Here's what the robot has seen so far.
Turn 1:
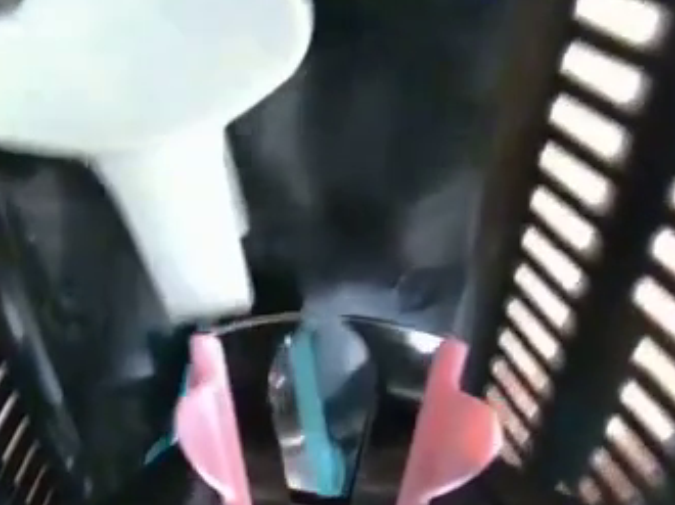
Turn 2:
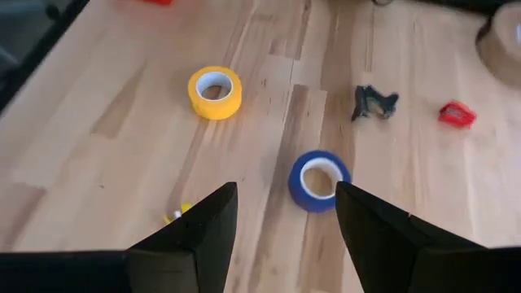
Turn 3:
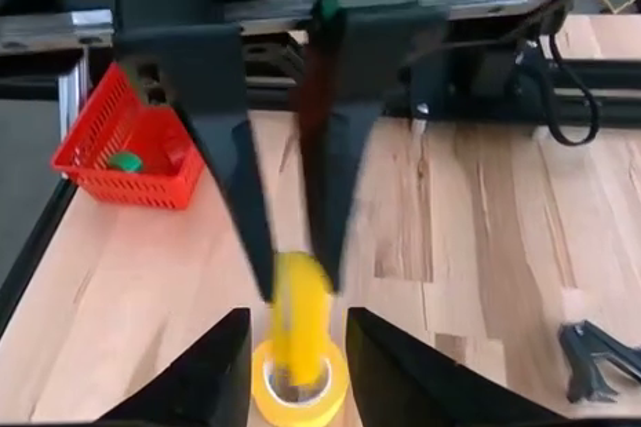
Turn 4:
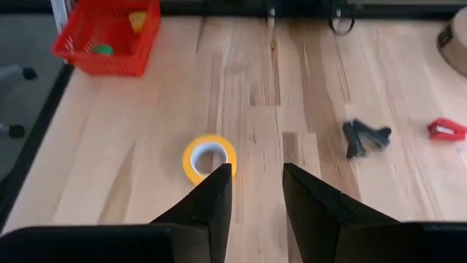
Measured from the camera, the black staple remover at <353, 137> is 0.289 meters away.
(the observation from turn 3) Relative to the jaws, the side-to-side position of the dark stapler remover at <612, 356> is 0.207 meters to the right.
